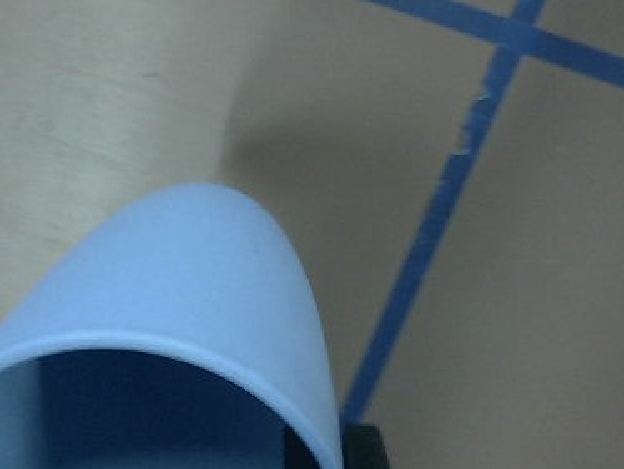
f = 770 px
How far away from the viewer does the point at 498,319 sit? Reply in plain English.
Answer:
The distance from the camera to the point at 498,319 is 31.5 cm.
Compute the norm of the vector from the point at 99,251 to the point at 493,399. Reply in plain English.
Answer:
Between the point at 99,251 and the point at 493,399, the distance is 20.9 cm.
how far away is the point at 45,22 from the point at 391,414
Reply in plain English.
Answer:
distance from the point at 391,414 to the point at 45,22 is roughly 20.7 cm
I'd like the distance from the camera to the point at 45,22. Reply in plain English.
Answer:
From the look of it, the point at 45,22 is 27.9 cm from the camera.
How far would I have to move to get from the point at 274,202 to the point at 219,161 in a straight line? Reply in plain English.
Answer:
The segment joining the point at 274,202 and the point at 219,161 has a length of 2.7 cm.
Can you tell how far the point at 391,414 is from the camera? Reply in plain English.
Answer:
The distance between the lens and the point at 391,414 is 32.7 cm.
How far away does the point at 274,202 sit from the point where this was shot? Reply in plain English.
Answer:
Relative to the camera, the point at 274,202 sits at a depth of 30.0 cm.
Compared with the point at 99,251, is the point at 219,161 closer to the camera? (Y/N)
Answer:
N
